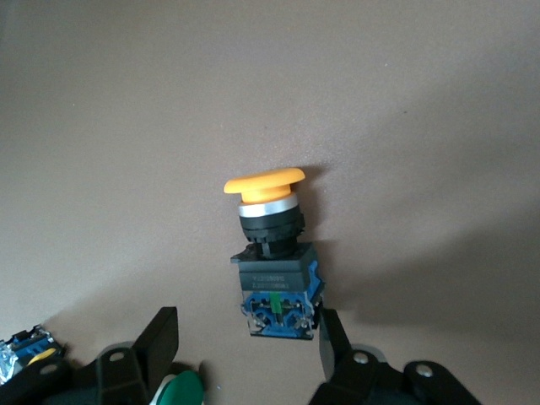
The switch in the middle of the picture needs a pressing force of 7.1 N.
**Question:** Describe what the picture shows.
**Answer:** A push button switch lies on a plain greyish surface near a black two-fingered gripper, with parts of other components visible at the lower left.

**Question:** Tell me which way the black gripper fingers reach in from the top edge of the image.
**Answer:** The black gripper fingers come in from the bottom edge of the image, not the top.

**Question:** Which is closer: the spot at pixel (x=185, y=321), the spot at pixel (x=264, y=295)? Use a full sentence.
**Answer:** In this photo, of the spot at pixel (x=185, y=321) and the spot at pixel (x=264, y=295), the one closer to the camera is the spot at pixel (x=264, y=295).

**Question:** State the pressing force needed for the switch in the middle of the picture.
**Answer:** The switch needs a pressing force of 7.1 N.

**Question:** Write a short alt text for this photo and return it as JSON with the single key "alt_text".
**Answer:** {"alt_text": "A push button switch with a yellow mushroom-shaped head lying on a plain grey surface, with black gripper fingers at the bottom edge."}

